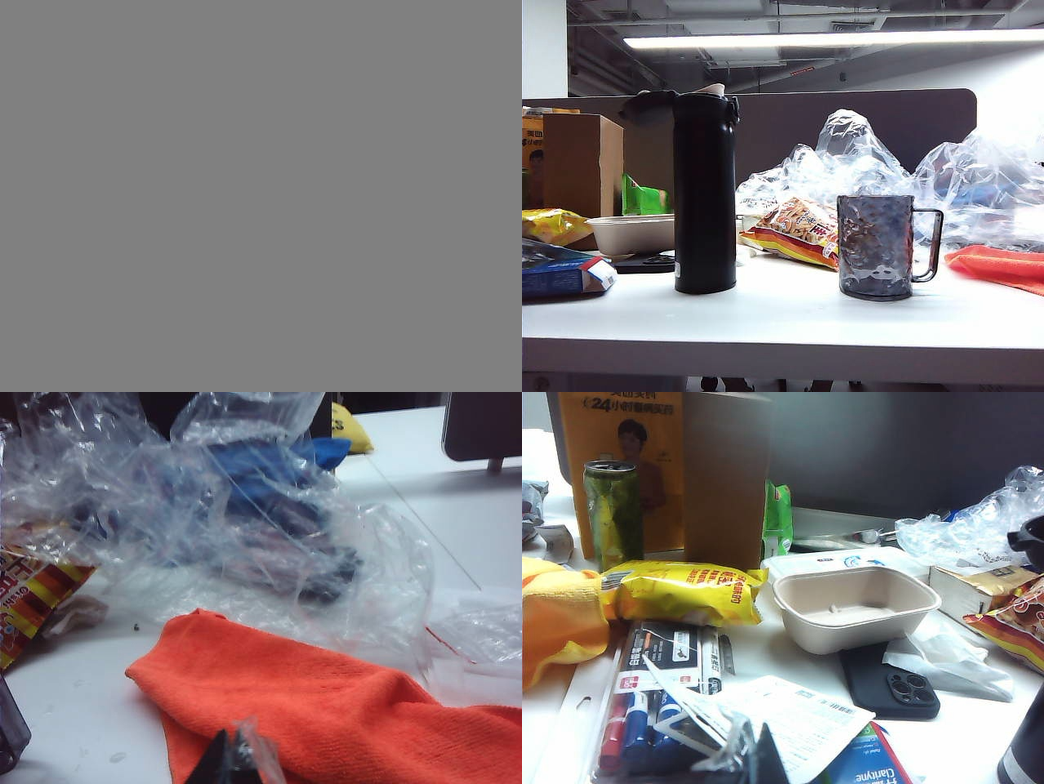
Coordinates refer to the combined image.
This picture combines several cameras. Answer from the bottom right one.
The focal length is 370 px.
> How far is it from the point at (x=589, y=510) over to the black phone seen at (x=890, y=682), in inches?
around 15.5 in
> How far away from the viewer does the black phone seen at (x=890, y=682) sit, in inches?
around 14.0 in
> I want the depth gap: how far behind the marker pack seen at (x=653, y=703) is the point at (x=845, y=565), in inches?
around 10.2 in
> Which lies at a shorter distance from the camera: the point at (x=713, y=497) or the beige tray seen at (x=853, y=605)?
the point at (x=713, y=497)
> 11 in — is the point at (x=835, y=554) closer than that to the camera?
no
> Could you work out the distance between the marker pack seen at (x=653, y=703) and the beige tray seen at (x=853, y=605), in inches?
around 11.1 in
> depth of the point at (x=1005, y=740)
In inches, please.
around 12.7 in
